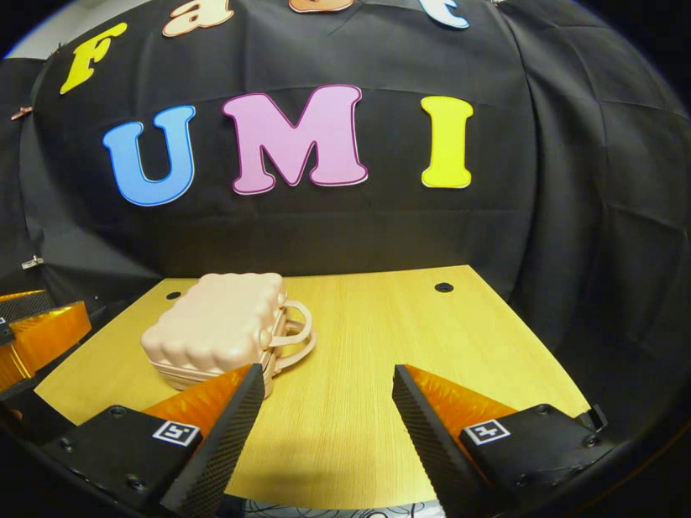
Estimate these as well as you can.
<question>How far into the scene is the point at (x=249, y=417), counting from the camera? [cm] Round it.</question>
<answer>Depth: 11 cm.</answer>
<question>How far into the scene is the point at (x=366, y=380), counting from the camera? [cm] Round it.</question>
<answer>Depth: 44 cm.</answer>
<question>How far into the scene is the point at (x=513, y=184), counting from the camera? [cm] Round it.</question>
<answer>Depth: 73 cm.</answer>
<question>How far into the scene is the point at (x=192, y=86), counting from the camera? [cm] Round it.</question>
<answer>Depth: 48 cm.</answer>
